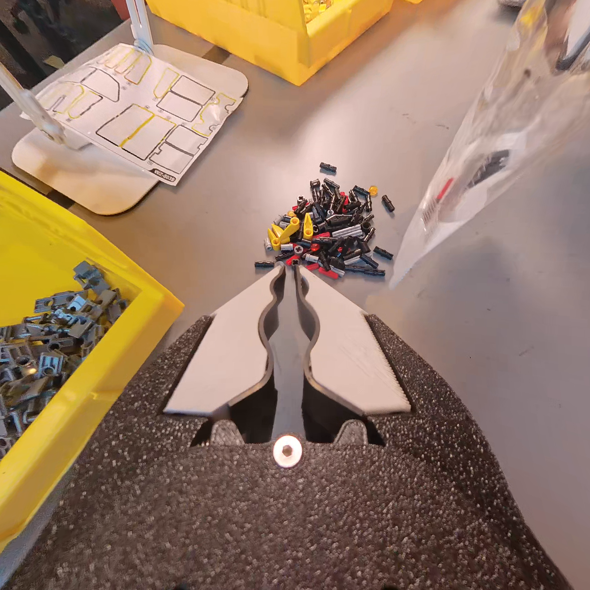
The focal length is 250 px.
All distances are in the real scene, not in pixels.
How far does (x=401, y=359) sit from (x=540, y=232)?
224 millimetres

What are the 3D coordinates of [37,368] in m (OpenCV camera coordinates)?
(-0.163, 0.047, 0.157)

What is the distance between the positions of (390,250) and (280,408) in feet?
0.493

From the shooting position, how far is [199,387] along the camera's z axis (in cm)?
6.9

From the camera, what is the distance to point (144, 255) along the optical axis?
0.213m

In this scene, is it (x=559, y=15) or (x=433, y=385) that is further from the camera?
(x=559, y=15)

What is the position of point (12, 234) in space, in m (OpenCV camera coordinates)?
(-0.251, -0.054, 0.221)

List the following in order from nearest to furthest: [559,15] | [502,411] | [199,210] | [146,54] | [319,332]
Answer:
[319,332]
[559,15]
[502,411]
[199,210]
[146,54]

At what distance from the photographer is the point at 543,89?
9.8cm

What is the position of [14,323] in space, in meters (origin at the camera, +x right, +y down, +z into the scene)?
(-0.217, 0.022, 0.192)

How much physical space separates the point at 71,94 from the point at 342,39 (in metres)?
0.279

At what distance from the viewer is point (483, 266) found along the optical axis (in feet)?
0.647

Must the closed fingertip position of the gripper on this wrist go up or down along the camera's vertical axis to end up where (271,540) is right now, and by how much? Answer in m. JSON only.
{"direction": "down", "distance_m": 0.055}

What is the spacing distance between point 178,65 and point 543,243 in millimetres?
421

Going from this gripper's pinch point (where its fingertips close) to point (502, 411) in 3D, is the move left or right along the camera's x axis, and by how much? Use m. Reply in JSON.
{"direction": "right", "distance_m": 0.136}

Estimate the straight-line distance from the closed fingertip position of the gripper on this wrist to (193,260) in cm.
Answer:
10.4

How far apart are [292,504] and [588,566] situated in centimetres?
21.3

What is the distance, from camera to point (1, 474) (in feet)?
0.376

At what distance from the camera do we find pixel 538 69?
10.0cm

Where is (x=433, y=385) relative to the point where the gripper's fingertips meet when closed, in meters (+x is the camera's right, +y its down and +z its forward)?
(0.039, 0.040, -0.082)

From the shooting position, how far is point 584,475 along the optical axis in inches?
5.83

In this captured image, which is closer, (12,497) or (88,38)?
(12,497)

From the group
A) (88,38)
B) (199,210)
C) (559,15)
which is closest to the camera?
(559,15)

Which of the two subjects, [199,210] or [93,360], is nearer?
[93,360]

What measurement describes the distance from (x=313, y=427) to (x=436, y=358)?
0.098 metres

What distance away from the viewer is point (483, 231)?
0.208 meters

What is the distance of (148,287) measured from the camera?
0.143 metres
